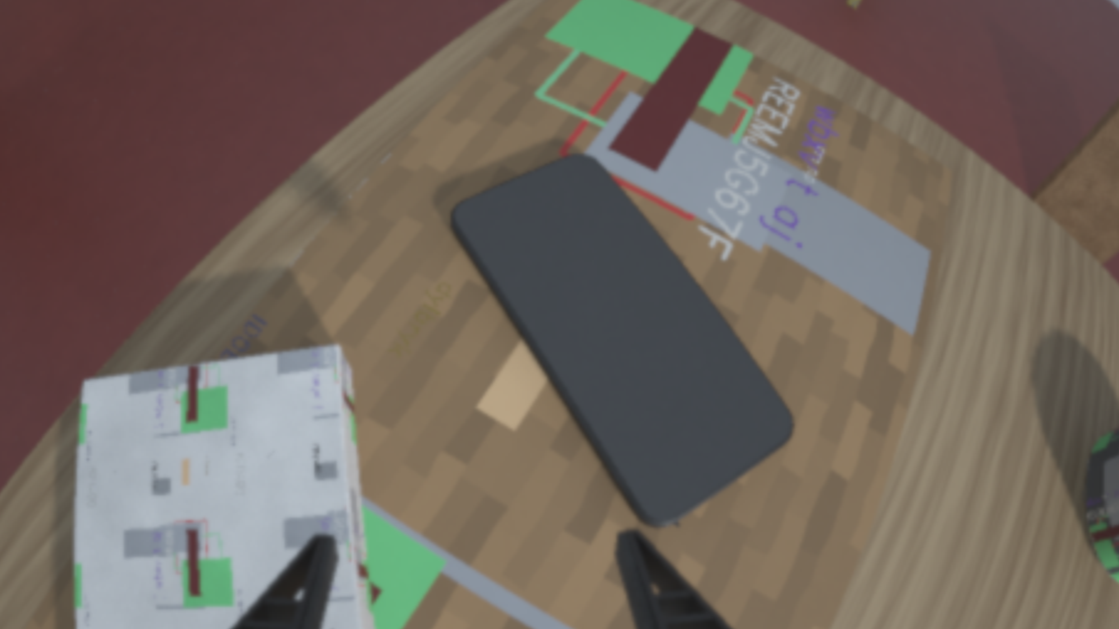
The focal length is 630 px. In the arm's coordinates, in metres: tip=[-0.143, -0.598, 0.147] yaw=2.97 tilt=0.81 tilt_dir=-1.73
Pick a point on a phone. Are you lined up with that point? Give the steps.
Phone: at (625, 335)
Spot straight below the gripper: (478, 569)
Error right in the image: about 0.057 m
Error up in the image: about 0.085 m
Image right, in the arm's axes = (cos(yaw), sin(yaw)) = (cos(2.97), sin(2.97)) = (-0.985, 0.171)
Image up, in the arm's axes = (-sin(yaw), cos(yaw)) = (-0.171, -0.985)
Move = error right * image right + error up * image up = 0.057 * (-0.985, 0.171) + 0.085 * (-0.171, -0.985) = (-0.071, -0.074) m
New position = tip + move = (-0.143, -0.598) + (-0.071, -0.074) = (-0.214, -0.672) m
Distance to move = sqrt((-0.071)^2 + (-0.074)^2) = 0.103 m
Lined up (within 0.02 m)? 0.103 >= 0.02, so no
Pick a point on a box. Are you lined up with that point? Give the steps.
Box: at (209, 541)
Spot straight below the gripper: (478, 569)
Error right in the image: about -0.089 m
Error up in the image: about 0.005 m
Image right, in the arm's axes = (cos(yaw), sin(yaw)) = (cos(2.97), sin(2.97)) = (-0.985, 0.171)
Image up, in the arm's axes = (-sin(yaw), cos(yaw)) = (-0.171, -0.985)
Move = error right * image right + error up * image up = -0.089 * (-0.985, 0.171) + 0.005 * (-0.171, -0.985) = (0.087, -0.020) m
New position = tip + move = (-0.143, -0.598) + (0.087, -0.020) = (-0.056, -0.618) m
Distance to move = sqrt(0.087^2 + (-0.020)^2) = 0.089 m
Lined up (within 0.02 m)? 0.089 >= 0.02, so no
